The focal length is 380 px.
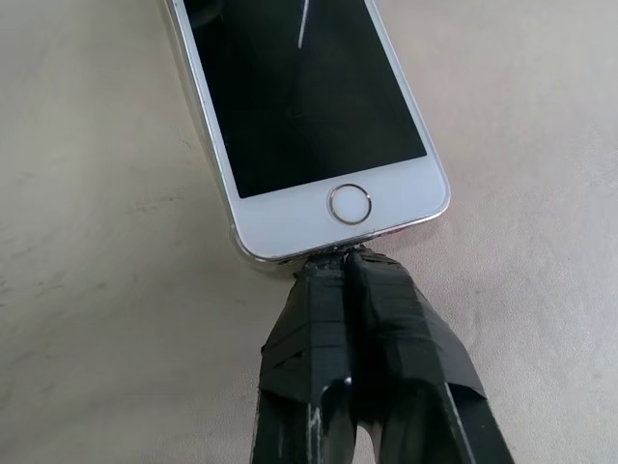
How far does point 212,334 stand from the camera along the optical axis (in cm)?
9.4

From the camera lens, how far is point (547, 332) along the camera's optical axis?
10.9cm

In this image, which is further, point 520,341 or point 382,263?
point 520,341

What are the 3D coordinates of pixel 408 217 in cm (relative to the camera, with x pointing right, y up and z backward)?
(2.7, 0.4, -9.9)

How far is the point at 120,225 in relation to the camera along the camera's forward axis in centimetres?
9.8

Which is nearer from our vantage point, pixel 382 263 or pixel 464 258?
pixel 382 263

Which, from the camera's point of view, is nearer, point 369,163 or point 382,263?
point 382,263

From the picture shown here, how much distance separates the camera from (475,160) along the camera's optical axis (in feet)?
0.395

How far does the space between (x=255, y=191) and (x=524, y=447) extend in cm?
9.5

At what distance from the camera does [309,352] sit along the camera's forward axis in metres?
0.058

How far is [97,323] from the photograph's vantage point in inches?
3.58

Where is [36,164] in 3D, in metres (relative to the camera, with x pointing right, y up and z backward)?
(-0.070, 0.017, -0.098)

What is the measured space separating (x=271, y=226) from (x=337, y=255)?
1.7 cm

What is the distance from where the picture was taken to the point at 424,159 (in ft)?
0.340

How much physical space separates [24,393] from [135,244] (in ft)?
0.133

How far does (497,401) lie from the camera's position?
0.327ft

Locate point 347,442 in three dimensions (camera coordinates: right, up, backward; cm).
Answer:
(0.7, -3.4, -6.2)

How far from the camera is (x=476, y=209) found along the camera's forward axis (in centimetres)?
11.6

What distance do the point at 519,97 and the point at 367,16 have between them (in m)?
0.061

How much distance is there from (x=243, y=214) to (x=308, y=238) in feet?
0.054

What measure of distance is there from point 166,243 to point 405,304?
63 millimetres
